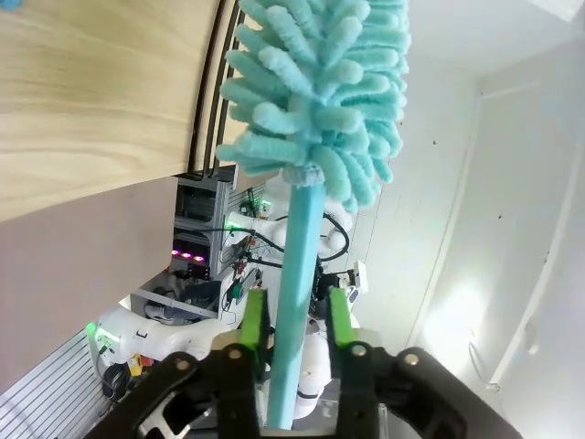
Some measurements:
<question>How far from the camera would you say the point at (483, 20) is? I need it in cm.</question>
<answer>178.6 cm</answer>
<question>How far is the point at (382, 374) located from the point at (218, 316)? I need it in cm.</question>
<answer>217.7 cm</answer>
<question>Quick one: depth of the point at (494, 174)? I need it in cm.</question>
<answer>253.5 cm</answer>
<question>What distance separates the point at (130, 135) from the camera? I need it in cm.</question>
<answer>18.1 cm</answer>
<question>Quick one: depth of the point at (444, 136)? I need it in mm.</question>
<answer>3133 mm</answer>
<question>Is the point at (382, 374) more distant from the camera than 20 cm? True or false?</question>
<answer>false</answer>
